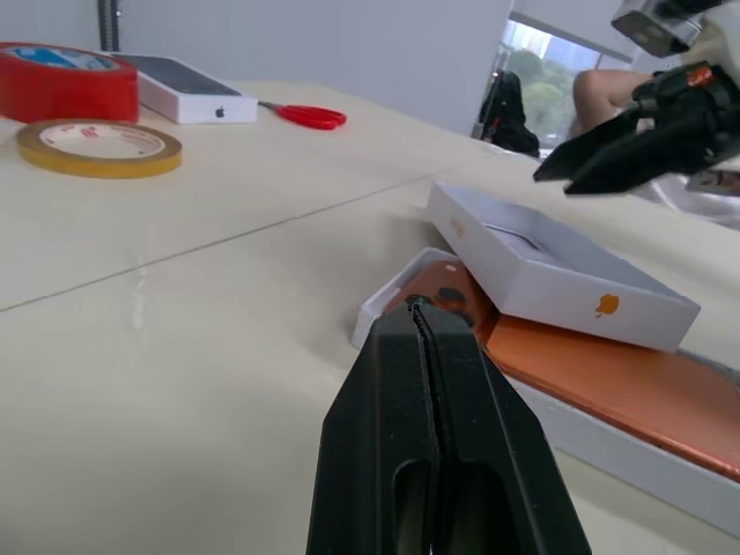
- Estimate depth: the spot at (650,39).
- 25.6 centimeters
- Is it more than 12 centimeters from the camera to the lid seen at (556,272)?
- Yes
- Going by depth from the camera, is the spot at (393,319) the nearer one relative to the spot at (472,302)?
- Yes
